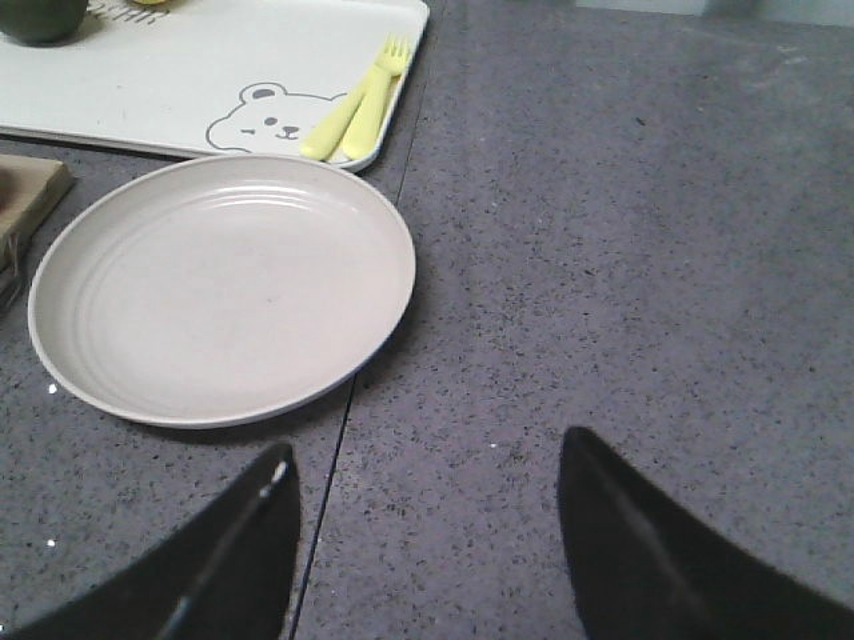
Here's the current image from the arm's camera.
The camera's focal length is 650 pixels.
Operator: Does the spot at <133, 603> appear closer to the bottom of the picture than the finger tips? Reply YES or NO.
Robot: YES
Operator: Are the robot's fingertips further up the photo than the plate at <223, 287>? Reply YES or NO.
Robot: NO
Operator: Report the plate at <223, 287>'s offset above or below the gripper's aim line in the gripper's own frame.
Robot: 51 mm down
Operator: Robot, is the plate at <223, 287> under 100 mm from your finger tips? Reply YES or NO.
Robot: NO
